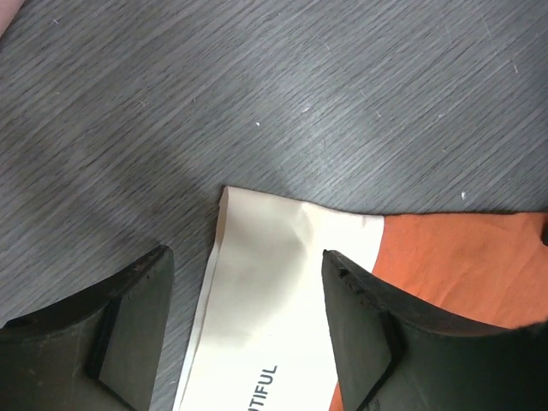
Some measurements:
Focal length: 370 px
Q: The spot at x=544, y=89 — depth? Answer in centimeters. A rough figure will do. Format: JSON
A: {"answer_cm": 18}
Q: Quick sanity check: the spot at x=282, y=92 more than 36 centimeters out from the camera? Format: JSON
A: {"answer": false}
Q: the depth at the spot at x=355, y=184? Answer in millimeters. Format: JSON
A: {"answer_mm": 169}
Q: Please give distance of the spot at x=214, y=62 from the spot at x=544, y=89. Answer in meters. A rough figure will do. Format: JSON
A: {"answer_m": 0.16}
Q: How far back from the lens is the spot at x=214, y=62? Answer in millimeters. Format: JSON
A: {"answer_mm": 143}
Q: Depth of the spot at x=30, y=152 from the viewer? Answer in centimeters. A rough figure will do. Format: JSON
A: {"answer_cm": 13}
